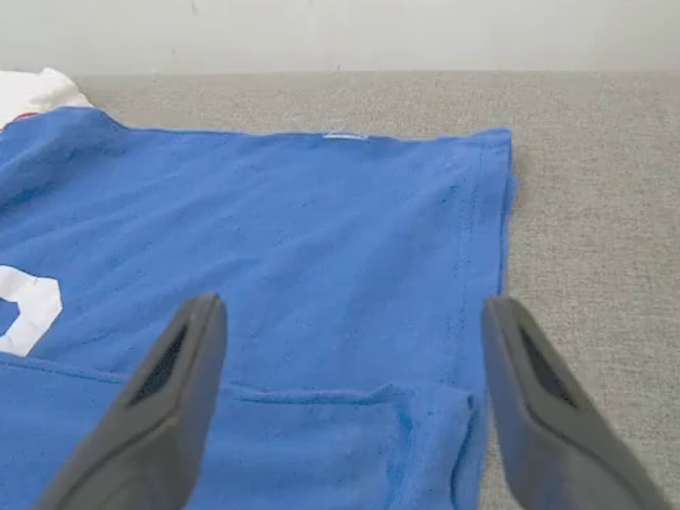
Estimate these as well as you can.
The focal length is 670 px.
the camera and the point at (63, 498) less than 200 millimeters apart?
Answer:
yes
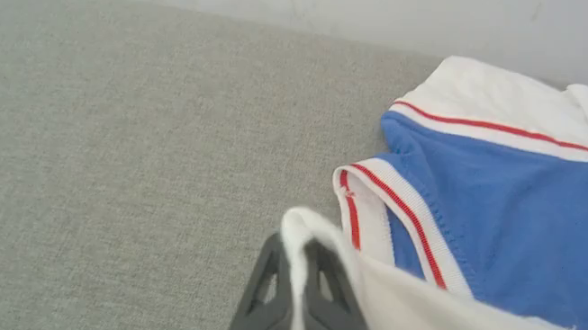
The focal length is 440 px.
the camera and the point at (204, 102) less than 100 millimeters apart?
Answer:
no
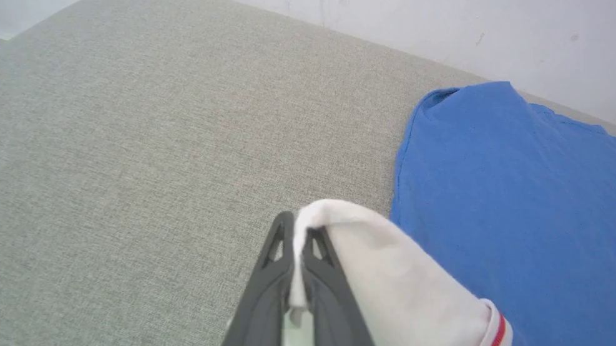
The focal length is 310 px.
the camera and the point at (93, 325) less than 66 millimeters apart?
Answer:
no
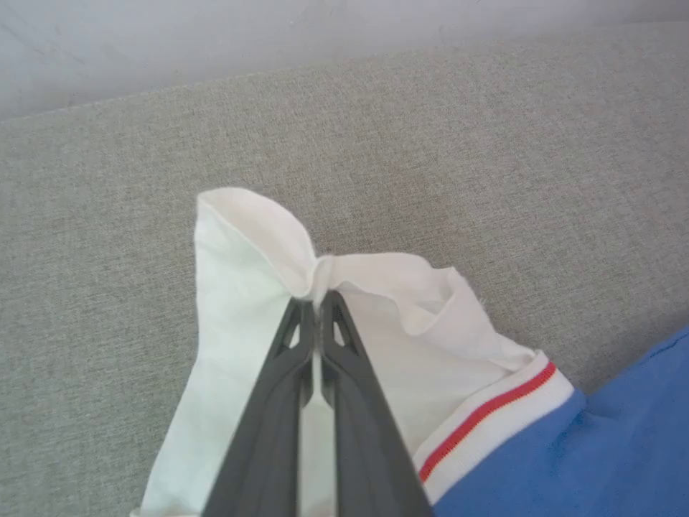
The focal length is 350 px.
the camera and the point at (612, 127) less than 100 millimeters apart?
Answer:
no
